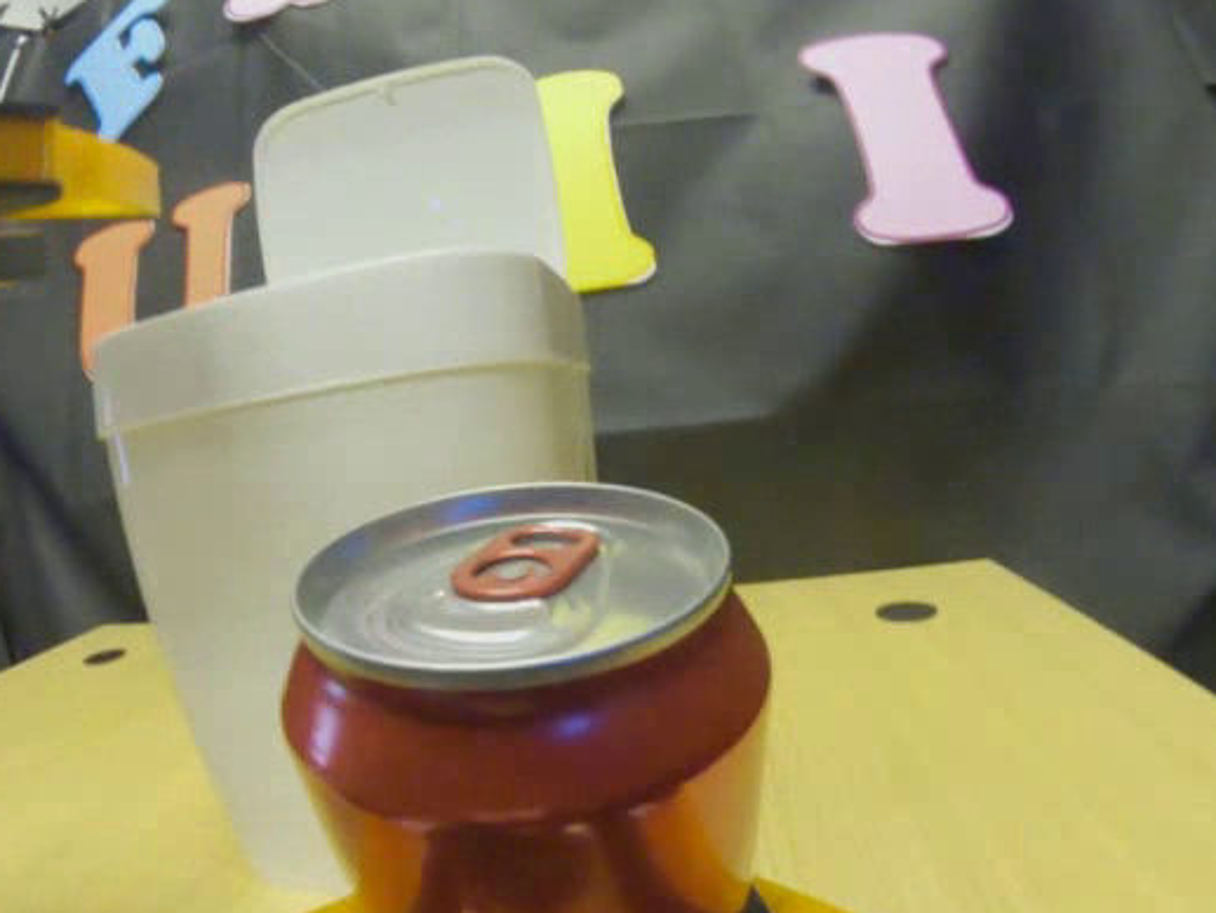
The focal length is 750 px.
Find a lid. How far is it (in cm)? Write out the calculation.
Location: (513, 589)
Opposite edges: (298, 620), (731, 553)
Apparent span = √((731 − 298)² + (620 − 553)²) = 438 px
True span ≈ 5.3 cm
Distance from the camera = focal length × true span / apparent span = 750 × 5.3 / 438 = 9.1 cm
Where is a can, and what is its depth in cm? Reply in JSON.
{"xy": [525, 700], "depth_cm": 7.7}
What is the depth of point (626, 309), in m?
0.720
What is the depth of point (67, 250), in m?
0.832
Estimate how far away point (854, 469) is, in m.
0.711
